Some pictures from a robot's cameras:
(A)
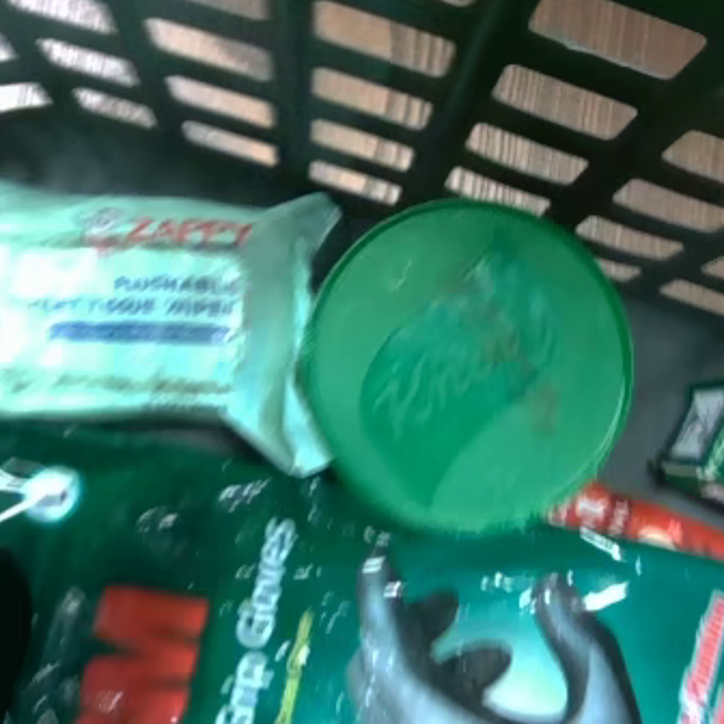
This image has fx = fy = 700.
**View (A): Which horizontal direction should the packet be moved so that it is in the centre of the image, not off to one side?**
right

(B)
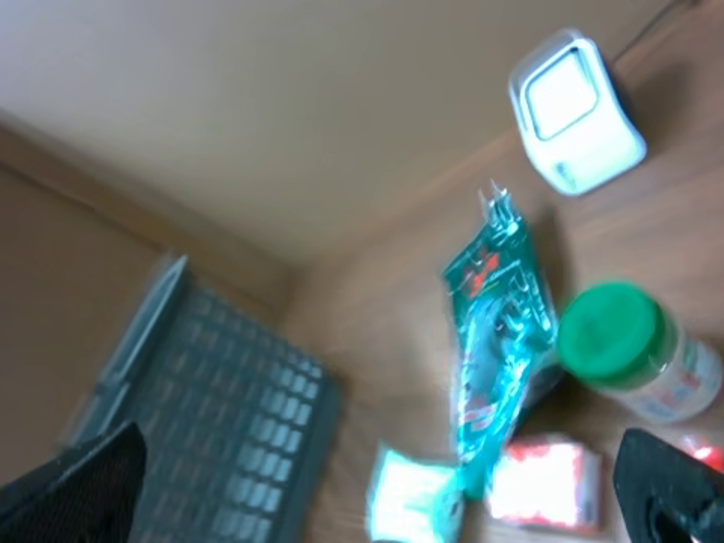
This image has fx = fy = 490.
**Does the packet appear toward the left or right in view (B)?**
right

